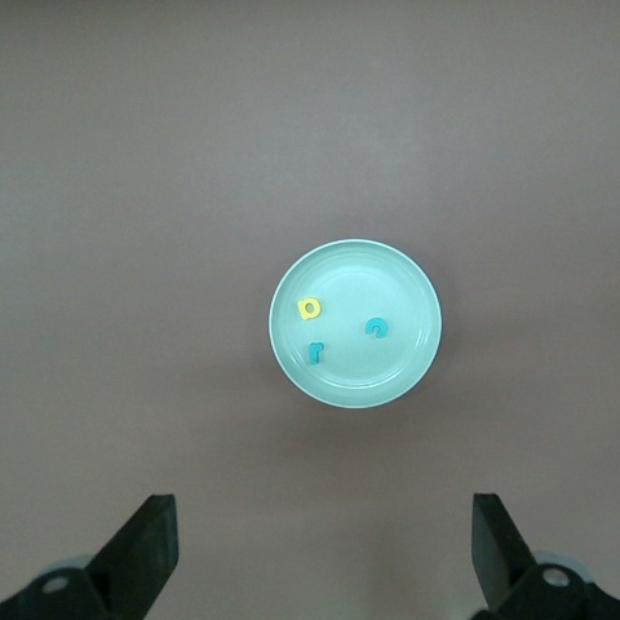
(1) What's the distance to the green plate from the camera position?
Solution: 59.5 cm
(2) Teleop here, how wide is the green plate so I can set the jaws?
Solution: 19.7 cm
